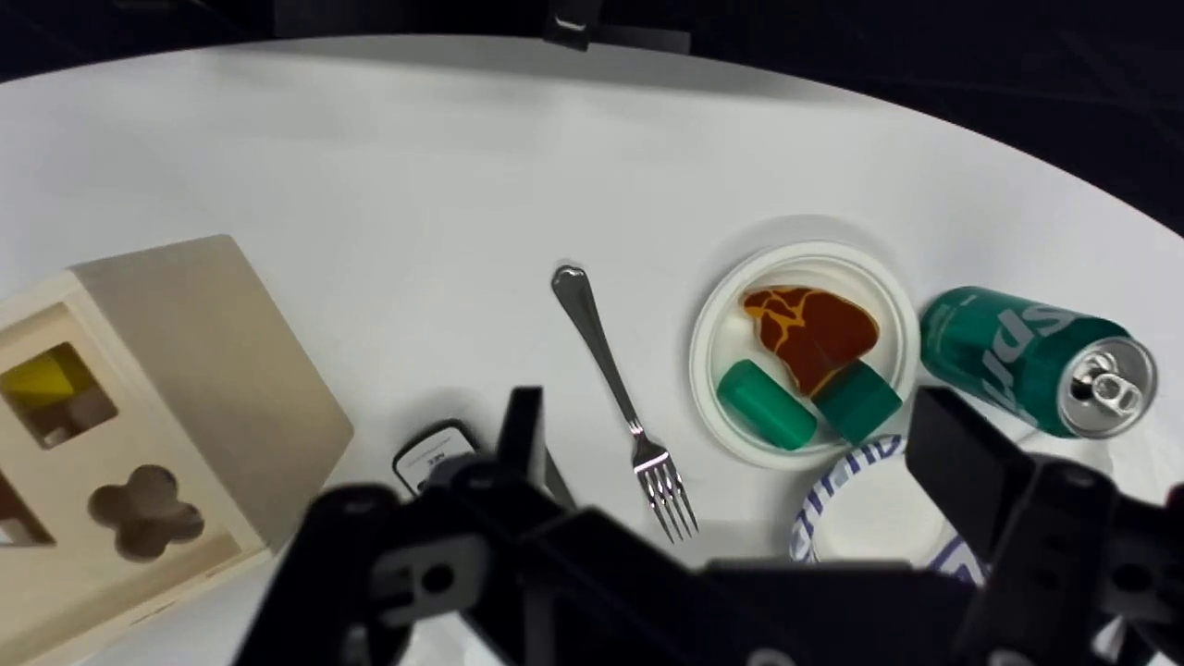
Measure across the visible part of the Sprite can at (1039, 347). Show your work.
Real size ≈ 6.5 cm
Edge pixels: (1021, 418), (1050, 305)
Apparent size = √((1050 − 1021)² + (418 − 305)²) = 117 px
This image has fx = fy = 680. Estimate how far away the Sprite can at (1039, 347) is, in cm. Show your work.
Distance = focal length × real size ÷ apparent size = 680 × 6.5 ÷ 117 = 37.8 cm
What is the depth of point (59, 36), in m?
0.978
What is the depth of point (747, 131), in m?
0.409
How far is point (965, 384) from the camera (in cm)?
42.5
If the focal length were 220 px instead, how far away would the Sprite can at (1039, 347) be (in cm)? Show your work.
Distance = focal length × real size ÷ apparent size = 220 × 6.5 ÷ 117 = 12.2 cm
